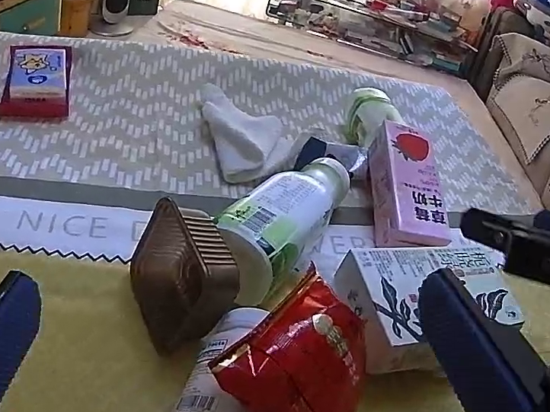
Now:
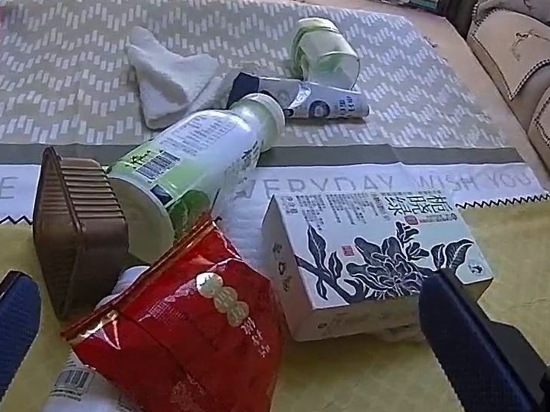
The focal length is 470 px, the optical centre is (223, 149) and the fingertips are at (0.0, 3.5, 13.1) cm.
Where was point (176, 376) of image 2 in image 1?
[293, 400]
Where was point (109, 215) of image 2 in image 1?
[223, 261]
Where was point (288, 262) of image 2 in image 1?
[365, 307]
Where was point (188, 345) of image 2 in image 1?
[305, 373]
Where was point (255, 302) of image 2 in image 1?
[353, 339]
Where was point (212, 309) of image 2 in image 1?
[324, 344]
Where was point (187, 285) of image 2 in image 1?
[305, 324]
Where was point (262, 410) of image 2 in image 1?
out of view
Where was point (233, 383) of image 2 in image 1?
[334, 406]
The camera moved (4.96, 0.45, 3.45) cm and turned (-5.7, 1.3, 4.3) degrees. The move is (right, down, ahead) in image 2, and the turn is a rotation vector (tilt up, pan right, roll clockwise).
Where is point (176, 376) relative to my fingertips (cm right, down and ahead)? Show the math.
In image 1: (293, 400)
Lens distortion: too large to triangulate
Depth by eye ~ 15.4 cm
Right of the camera ~ -1.7 cm
Down from the camera ~ 8.2 cm
From the fingertips = (right, down, depth) - fingertips = (-1.7, 8.2, 15.4) - (0.0, 3.5, 13.1) = (-1.7, 4.7, 2.3) cm
Would the fingertips close on that exact spot? no
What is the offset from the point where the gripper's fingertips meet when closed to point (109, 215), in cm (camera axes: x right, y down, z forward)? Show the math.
In image 1: (223, 261)
Lens distortion: small
Without the rotation = (223, 261) rotated by (5.7, -1.3, -4.3) degrees = (219, 213)
Shift in x = 219 - 109 = 110 px
Pixels from centre = 219 - 223 = -4 px
Depth = (focal length * move right - pixels from centre * move ahead) / shift = (470 * 4.96 - (-4) * 3.45) / 110 = (2331.2 - (-13.8)) / 110 = 2345 / 110 = 21.3 cm
Right of the camera ~ -5.3 cm
Down from the camera ~ 3.1 cm
From the fingertips = (right, down, depth) - fingertips = (-5.3, 3.1, 21.3) - (0.0, 3.5, 13.1) = (-5.3, -0.4, 8.2) cm
Would the fingertips close on that exact spot? no
